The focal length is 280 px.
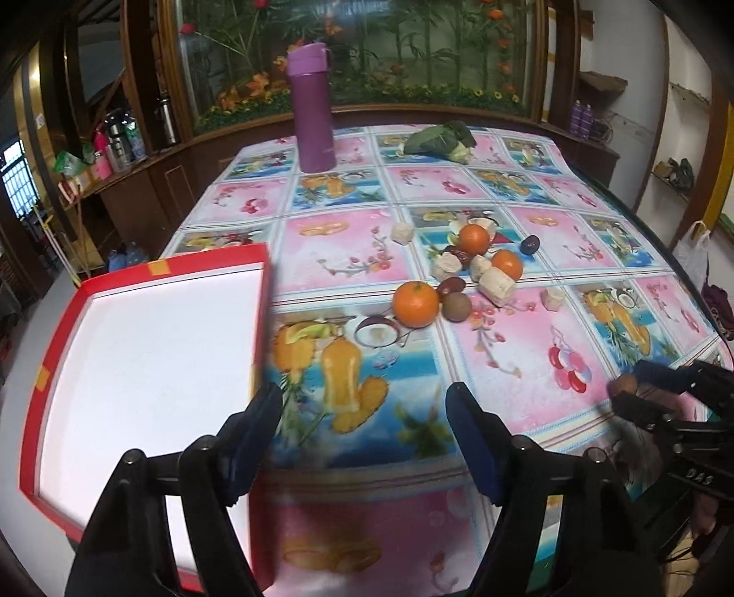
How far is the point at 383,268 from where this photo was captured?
0.26 meters

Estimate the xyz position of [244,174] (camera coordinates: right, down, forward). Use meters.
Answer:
(-0.217, -0.247, 0.438)

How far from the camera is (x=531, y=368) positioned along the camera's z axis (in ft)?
0.58

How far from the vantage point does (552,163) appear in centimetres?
48.0

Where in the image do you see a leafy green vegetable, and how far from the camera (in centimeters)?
[440, 137], 42.6 centimeters

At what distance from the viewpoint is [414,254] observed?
0.878ft

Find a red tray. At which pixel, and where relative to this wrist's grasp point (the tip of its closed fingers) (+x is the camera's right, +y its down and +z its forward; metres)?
(262, 294), offset (-0.075, -0.047, 0.070)

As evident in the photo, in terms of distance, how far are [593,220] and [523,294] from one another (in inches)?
10.93

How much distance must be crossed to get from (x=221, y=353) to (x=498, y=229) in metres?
0.31

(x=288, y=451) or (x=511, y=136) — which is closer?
(x=288, y=451)

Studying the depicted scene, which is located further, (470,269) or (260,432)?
(470,269)

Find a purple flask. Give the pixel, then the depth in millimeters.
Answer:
(312, 124), 364 millimeters

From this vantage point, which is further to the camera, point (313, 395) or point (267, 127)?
point (267, 127)

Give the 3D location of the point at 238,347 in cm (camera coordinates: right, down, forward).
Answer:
(-9.4, 2.8, 19.6)

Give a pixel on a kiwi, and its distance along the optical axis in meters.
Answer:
[455, 306], 0.202 meters

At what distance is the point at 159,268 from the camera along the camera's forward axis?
0.23m

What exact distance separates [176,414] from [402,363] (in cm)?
16.4

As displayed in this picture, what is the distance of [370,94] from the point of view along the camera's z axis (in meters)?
1.03

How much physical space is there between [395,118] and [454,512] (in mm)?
1355

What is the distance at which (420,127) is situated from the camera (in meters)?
0.51

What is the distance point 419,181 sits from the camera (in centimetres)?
38.1
